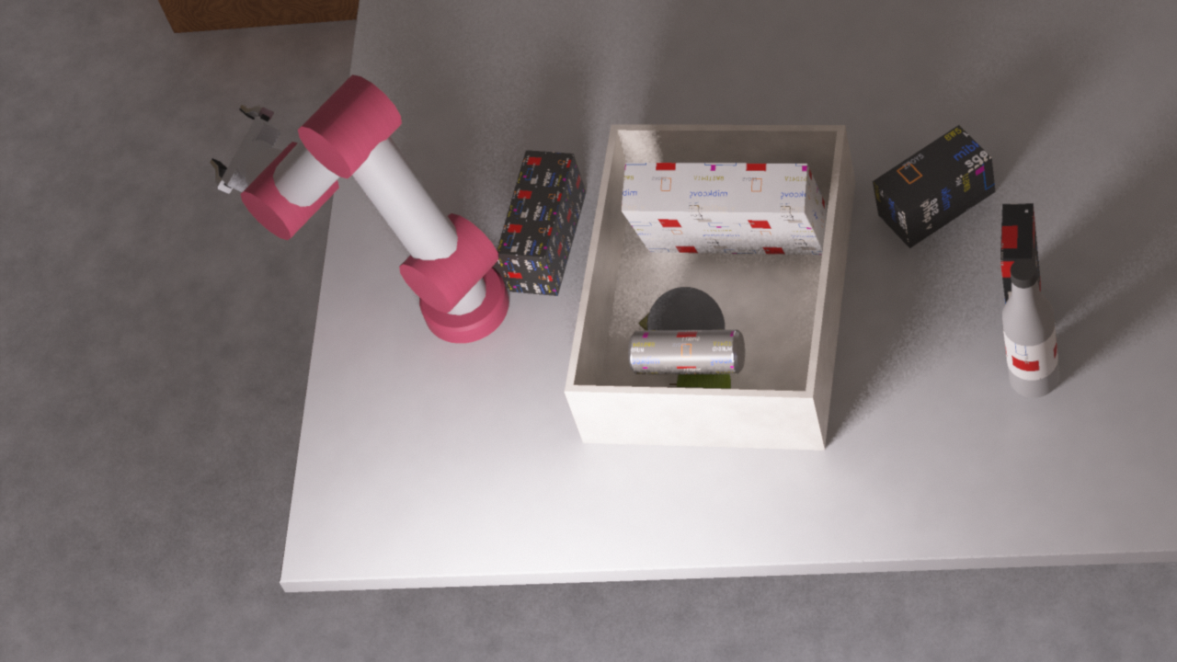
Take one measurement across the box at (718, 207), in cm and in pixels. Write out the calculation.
Real size ≈ 26.4 cm
Edges: (622, 207), (827, 209)
Apparent size = √((827 − 622)² + (209 − 207)²) = 205 px
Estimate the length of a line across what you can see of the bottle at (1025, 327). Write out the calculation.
Real size ≈ 5.9 cm
Edges: (1003, 330), (1054, 325)
Apparent size = √((1054 − 1003)² + (330 − 325)²) = 51 px
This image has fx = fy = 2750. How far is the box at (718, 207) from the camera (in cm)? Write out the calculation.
Depth = focal length × real size ÷ apparent size = 2750 × 26.4 ÷ 205 = 354.1 cm
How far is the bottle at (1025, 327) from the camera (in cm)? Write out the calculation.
Depth = focal length × real size ÷ apparent size = 2750 × 5.9 ÷ 51 = 318.1 cm
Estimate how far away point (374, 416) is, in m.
3.476
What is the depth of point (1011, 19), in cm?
363.2
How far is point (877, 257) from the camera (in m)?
3.465
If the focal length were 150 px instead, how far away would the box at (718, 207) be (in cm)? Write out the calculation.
Depth = focal length × real size ÷ apparent size = 150 × 26.4 ÷ 205 = 19.3 cm
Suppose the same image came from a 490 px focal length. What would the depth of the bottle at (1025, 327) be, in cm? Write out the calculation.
Depth = focal length × real size ÷ apparent size = 490 × 5.9 ÷ 51 = 56.7 cm
